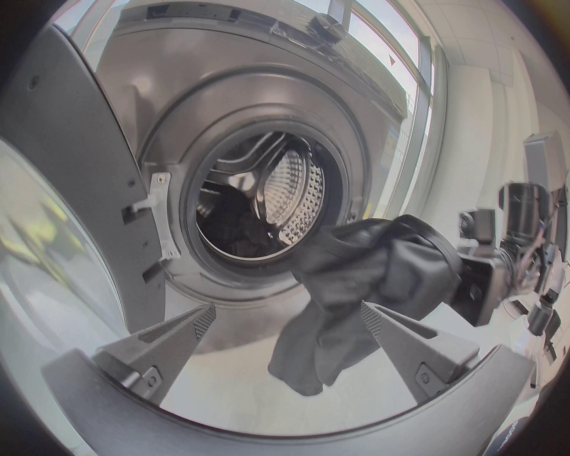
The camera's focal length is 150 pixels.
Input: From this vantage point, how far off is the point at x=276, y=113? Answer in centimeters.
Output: 17.9 centimetres or so.
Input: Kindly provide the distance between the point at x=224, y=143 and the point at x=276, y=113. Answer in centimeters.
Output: ~8.1 centimetres
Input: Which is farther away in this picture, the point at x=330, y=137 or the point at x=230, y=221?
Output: The farther one is the point at x=230, y=221.
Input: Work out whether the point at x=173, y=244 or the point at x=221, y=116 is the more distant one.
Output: The point at x=173, y=244, it's more distant.
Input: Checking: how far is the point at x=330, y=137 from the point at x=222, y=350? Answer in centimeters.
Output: Approximately 62.3 centimetres.
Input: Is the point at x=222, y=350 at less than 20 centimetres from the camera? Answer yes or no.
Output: no
